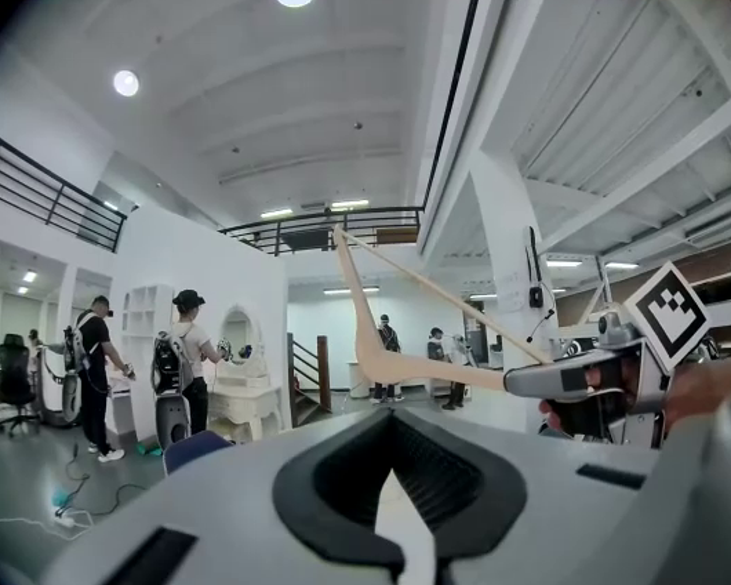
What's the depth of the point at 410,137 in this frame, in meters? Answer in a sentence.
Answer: That's 4.29 m.
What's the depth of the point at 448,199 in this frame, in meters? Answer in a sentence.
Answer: That's 1.91 m.
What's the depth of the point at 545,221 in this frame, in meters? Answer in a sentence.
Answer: That's 2.29 m.
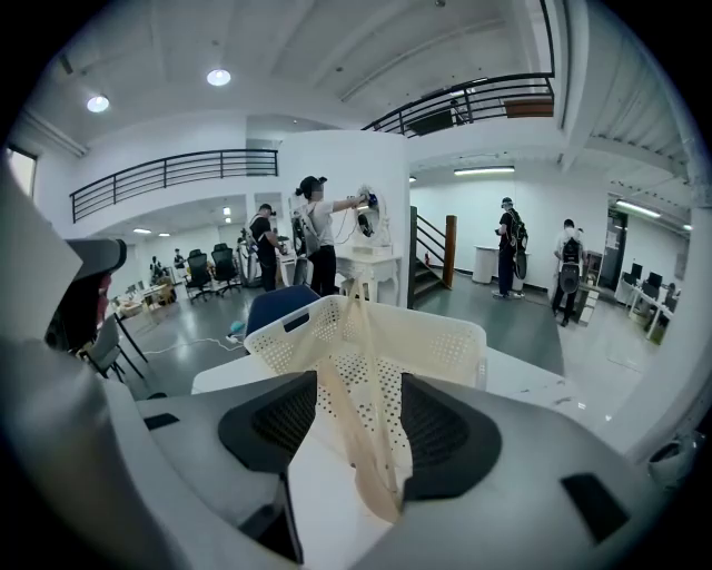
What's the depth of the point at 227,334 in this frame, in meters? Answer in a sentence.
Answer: That's 1.80 m.
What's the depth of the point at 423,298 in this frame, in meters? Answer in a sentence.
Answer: That's 2.62 m.
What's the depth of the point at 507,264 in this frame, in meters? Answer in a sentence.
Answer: That's 2.24 m.
